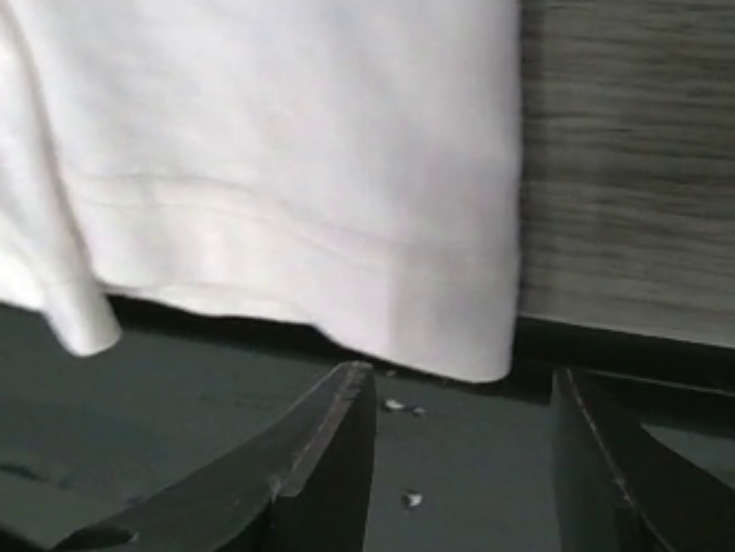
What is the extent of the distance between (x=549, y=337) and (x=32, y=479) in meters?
0.176

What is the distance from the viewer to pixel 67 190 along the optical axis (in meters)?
0.205

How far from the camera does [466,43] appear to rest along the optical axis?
146mm

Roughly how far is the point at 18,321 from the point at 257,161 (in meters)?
0.096

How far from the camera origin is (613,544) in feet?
0.271

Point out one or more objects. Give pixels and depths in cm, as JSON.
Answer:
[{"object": "hem", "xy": [317, 234], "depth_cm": 18.0}]

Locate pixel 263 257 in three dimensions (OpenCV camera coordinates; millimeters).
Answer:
(-21, -4, 188)

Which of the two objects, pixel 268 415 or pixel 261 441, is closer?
pixel 261 441

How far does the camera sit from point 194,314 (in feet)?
0.682

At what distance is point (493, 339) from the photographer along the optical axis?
16.9 cm

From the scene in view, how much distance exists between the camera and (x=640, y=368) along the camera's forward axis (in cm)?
16.1

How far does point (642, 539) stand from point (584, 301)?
88 millimetres

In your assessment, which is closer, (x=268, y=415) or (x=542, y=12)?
(x=542, y=12)

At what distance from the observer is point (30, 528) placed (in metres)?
0.284

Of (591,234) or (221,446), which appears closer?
(591,234)

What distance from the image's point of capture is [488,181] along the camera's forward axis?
0.513 ft

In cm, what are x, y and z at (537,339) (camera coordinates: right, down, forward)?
(3.4, 1.2, 16.9)

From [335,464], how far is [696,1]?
0.279 feet
